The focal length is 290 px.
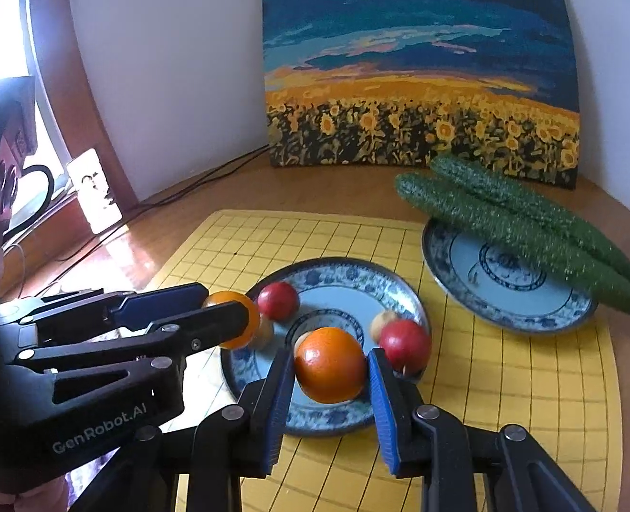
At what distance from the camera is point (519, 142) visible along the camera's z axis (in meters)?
0.318

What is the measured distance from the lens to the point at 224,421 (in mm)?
70

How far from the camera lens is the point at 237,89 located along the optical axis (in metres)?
0.465

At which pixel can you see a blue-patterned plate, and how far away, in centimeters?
(394,290), 21.5 centimeters

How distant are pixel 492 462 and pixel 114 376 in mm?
111

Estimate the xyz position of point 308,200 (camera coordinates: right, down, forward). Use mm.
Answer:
(-9, -72, 372)

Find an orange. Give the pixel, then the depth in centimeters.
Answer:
(253, 315), 15.1 centimeters

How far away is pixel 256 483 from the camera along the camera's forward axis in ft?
0.441

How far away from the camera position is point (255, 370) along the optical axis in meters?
0.190

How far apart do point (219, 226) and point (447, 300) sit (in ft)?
0.913

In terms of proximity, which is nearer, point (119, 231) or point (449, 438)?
point (449, 438)

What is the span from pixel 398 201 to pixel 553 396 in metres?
0.265

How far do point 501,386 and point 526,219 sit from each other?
13.6 cm

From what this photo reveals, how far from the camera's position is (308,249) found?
0.289m

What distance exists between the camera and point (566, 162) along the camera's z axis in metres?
0.295

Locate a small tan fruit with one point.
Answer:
(383, 324)

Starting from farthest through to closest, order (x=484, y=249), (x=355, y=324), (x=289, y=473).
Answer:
(x=484, y=249) → (x=355, y=324) → (x=289, y=473)

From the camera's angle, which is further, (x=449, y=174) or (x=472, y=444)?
(x=449, y=174)

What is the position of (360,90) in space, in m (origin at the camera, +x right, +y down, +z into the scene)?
(0.062, -0.242, 0.376)

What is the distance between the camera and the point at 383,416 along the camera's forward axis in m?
0.078
